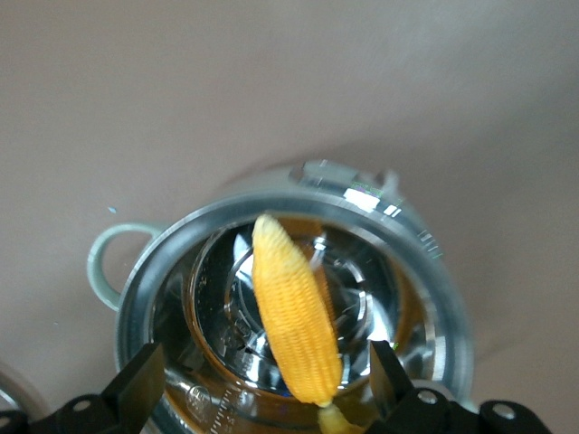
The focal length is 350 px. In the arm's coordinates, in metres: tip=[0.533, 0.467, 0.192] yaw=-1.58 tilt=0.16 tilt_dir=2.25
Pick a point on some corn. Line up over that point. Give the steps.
Corn: at (296, 321)
Where the gripper would land: (286, 288)
Offset right in the image ≈ 0.006 m
Offset up in the image ≈ -0.025 m
Image right, in the arm's axes = (cos(yaw), sin(yaw)) = (cos(-1.58), sin(-1.58)) = (-0.009, -1.000)
Image up, in the arm's axes = (-sin(yaw), cos(yaw)) = (1.000, -0.009)
Move = offset right × image right + offset up × image up = 0.006 × (-0.009, -1.000) + (-0.025) × (1.000, -0.009) = (-0.025, -0.006) m
New position = tip + move = (0.533, 0.467) + (-0.025, -0.006) = (0.508, 0.461) m
Distance to move = √((-0.025)² + (-0.006)²) = 0.026 m
Lined up before the move (within 0.02 m)? 0.026 ≥ 0.02, so no
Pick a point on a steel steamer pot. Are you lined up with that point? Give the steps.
Steel steamer pot: at (185, 298)
Where the gripper would land: (286, 288)
Offset right in the image ≈ -0.091 m
Offset up in the image ≈ -0.034 m
Image right, in the arm's axes = (cos(yaw), sin(yaw)) = (cos(-1.58), sin(-1.58)) = (-0.009, -1.000)
Image up, in the arm's axes = (-sin(yaw), cos(yaw)) = (1.000, -0.009)
Move = offset right × image right + offset up × image up = -0.091 × (-0.009, -1.000) + (-0.034) × (1.000, -0.009) = (-0.033, 0.091) m
New position = tip + move = (0.533, 0.467) + (-0.033, 0.091) = (0.500, 0.558) m
Distance to move = √((-0.033)² + 0.091²) = 0.097 m
Lined up (within 0.02 m)? 0.097 ≥ 0.02, so no
